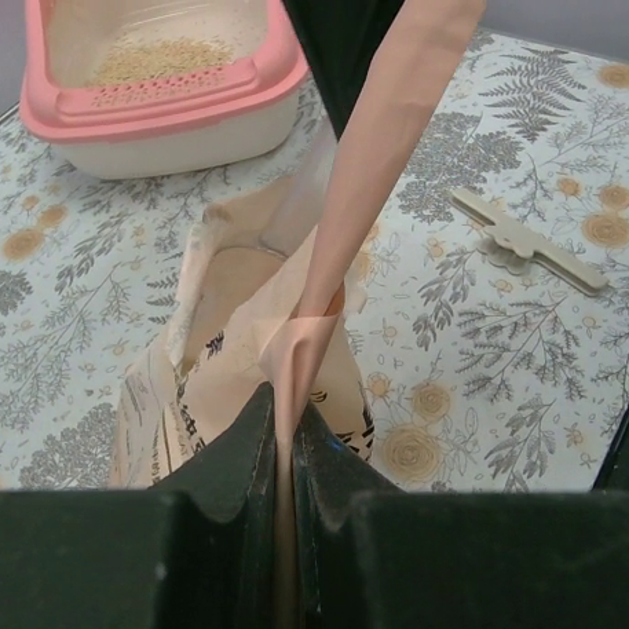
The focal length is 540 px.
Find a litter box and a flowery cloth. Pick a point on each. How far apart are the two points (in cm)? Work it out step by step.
Litter box: at (143, 88), depth ~ 48.0 cm
Flowery cloth: at (18, 281), depth ~ 49.8 cm
Gap in the image plane ~ 20.9 cm
Depth gap = 49.8 - 48.0 = 1.8 cm
Straight-line distance = sqrt(gap in the image plane**2 + depth gap**2) = sqrt(20.9**2 + 1.8**2) = 21.0 cm
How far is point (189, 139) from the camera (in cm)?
48.8
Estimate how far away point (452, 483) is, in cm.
35.4
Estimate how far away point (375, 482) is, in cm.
8.1
